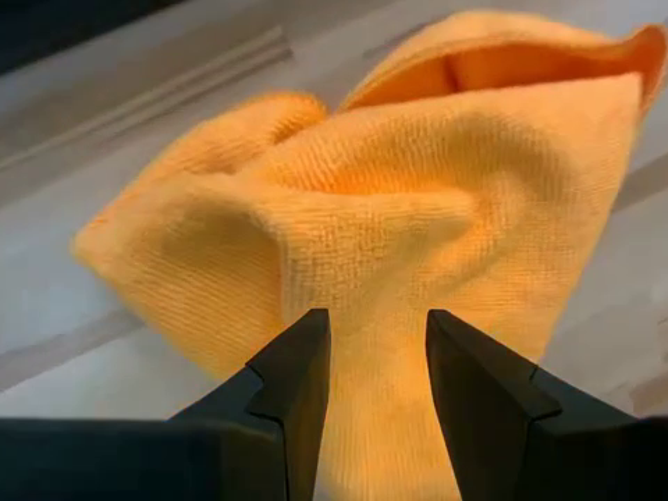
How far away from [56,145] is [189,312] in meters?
0.074

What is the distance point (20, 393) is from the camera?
0.543ft

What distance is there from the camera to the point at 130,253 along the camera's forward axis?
0.122m

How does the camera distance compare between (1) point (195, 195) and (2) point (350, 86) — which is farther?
(2) point (350, 86)

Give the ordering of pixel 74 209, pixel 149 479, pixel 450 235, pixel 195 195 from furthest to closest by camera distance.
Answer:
pixel 74 209 → pixel 450 235 → pixel 195 195 → pixel 149 479

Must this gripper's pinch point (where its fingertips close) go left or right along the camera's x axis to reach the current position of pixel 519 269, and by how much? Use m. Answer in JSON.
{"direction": "right", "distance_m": 0.046}

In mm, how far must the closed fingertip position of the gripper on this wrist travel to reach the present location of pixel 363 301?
18

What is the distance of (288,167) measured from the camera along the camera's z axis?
0.115m

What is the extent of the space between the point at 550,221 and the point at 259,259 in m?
0.086

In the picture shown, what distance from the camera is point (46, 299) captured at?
15.9 cm

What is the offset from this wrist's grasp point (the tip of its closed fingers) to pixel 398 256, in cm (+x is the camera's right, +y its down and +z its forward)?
(0.6, -1.8, 1.6)

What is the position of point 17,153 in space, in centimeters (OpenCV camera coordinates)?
(-10.2, -3.1, 14.6)

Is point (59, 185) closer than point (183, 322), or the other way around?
point (183, 322)

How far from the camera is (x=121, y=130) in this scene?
0.490 feet

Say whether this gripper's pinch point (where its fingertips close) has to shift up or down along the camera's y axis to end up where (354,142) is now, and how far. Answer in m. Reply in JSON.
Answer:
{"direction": "up", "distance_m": 0.048}

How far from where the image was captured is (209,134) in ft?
0.391

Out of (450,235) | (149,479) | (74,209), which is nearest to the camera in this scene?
(149,479)

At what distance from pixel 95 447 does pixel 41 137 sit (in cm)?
14.5

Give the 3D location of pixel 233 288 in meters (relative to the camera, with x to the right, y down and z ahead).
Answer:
(-0.028, 0.011, 0.126)

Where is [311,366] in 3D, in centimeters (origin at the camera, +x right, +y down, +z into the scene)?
(-0.4, 1.9, 7.4)

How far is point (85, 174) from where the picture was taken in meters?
0.151

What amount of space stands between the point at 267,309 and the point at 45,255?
0.282 feet

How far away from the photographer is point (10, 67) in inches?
5.48

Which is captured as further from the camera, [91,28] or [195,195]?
[91,28]

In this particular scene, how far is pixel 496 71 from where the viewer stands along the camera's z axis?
0.450 feet

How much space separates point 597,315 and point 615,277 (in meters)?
0.019

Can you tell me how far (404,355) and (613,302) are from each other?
4.88 inches
